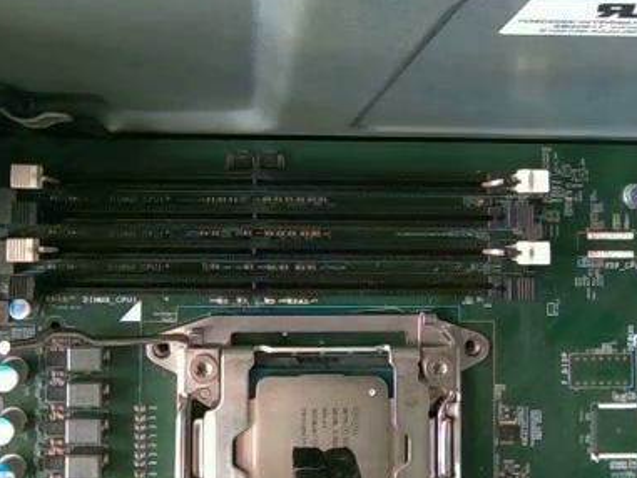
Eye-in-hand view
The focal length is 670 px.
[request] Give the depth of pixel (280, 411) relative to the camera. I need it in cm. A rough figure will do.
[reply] approximately 19 cm
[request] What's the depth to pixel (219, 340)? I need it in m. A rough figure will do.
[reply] approximately 0.20 m
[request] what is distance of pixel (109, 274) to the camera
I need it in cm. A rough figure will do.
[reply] approximately 19 cm
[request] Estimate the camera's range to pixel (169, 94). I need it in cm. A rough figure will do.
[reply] approximately 17 cm
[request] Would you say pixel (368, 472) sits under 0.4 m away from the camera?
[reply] yes
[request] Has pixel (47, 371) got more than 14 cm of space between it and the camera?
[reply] yes
